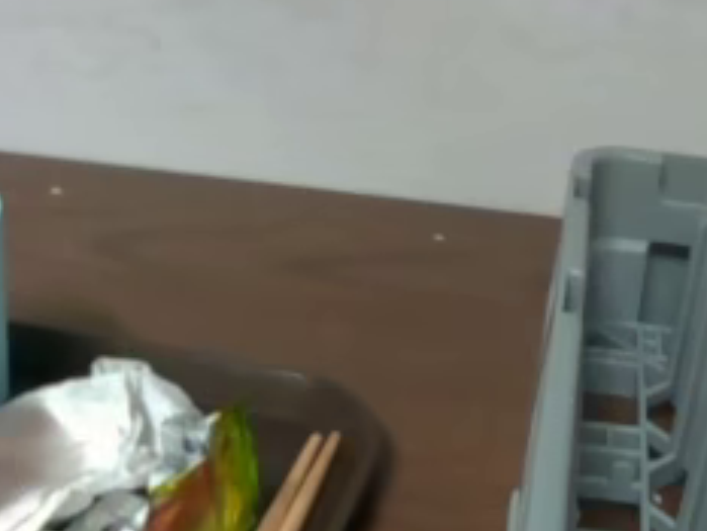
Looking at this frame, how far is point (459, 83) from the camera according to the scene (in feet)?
1.923

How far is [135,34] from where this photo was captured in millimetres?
621

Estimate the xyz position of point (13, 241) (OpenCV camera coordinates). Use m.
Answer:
(-0.173, -0.011, 0.560)

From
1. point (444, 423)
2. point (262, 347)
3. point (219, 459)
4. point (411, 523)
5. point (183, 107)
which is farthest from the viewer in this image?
point (183, 107)

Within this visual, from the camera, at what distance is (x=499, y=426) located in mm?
409

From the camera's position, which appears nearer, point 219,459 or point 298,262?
point 219,459

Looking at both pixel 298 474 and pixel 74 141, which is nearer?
pixel 298 474

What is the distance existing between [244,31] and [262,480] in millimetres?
318

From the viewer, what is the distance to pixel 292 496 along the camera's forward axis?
359 mm

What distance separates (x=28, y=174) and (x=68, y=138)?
3.6cm

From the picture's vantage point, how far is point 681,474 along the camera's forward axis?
36.1cm

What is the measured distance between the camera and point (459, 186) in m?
0.614

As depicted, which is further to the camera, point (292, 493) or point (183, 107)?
point (183, 107)

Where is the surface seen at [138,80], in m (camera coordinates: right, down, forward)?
(-0.123, -0.109, 0.633)

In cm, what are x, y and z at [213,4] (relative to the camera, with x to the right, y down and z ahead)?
(-7.5, -14.8, 60.2)

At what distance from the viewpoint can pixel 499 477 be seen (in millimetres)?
379

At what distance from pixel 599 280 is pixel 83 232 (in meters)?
0.285

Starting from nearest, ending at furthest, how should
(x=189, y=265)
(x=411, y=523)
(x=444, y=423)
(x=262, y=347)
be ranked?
(x=411, y=523) → (x=444, y=423) → (x=262, y=347) → (x=189, y=265)

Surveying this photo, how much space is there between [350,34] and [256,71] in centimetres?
6.2

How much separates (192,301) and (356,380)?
106mm

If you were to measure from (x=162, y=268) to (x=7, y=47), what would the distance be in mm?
199

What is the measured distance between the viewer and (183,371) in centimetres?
43.9

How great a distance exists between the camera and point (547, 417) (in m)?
0.243
